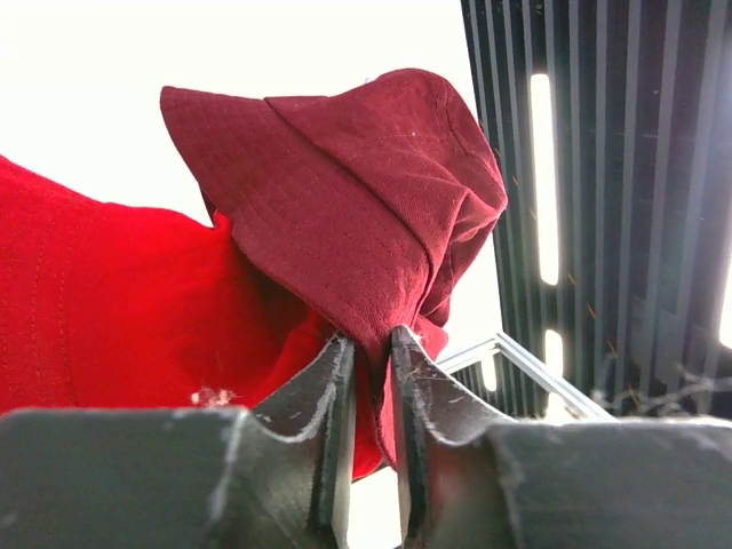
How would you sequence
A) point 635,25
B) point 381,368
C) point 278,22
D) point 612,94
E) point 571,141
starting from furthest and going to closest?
point 571,141 → point 612,94 → point 635,25 → point 278,22 → point 381,368

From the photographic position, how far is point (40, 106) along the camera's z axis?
62.8 centimetres

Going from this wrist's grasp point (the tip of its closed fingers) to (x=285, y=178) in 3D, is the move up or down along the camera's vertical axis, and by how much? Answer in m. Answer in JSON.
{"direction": "up", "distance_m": 0.055}

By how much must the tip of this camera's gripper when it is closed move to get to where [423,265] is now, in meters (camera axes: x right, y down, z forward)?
(0.017, -0.022, 0.004)

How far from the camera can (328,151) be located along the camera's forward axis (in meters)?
0.17

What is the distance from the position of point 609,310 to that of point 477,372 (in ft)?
6.88

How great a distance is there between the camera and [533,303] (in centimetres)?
325.8

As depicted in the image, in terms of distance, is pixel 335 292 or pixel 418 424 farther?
pixel 335 292

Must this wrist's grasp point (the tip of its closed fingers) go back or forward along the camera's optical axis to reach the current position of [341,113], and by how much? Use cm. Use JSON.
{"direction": "forward", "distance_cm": 2.9}

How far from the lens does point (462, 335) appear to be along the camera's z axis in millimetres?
1071

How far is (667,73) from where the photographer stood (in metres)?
1.81

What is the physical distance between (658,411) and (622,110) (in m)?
1.68

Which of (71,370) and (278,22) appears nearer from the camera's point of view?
(71,370)

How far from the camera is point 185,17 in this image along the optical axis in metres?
0.65

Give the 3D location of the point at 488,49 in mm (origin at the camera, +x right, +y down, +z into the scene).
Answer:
(724, -1396, 2745)

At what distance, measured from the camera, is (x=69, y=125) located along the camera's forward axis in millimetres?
646

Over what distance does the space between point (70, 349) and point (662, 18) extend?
2.40 m

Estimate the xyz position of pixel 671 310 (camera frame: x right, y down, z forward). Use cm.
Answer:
(151.3, 17.8, 223.0)

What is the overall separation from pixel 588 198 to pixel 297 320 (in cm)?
262.1

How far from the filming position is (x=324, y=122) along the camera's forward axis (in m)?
0.17

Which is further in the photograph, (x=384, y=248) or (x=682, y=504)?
(x=384, y=248)

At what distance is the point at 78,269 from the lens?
0.15m

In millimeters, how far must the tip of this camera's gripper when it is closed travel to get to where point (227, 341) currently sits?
54

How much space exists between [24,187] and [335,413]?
0.17 meters

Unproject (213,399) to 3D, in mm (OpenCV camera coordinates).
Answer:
(-55, 43, 153)

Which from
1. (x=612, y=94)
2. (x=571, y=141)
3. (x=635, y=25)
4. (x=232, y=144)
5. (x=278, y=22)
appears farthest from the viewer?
(x=571, y=141)

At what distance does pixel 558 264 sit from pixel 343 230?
2938 millimetres
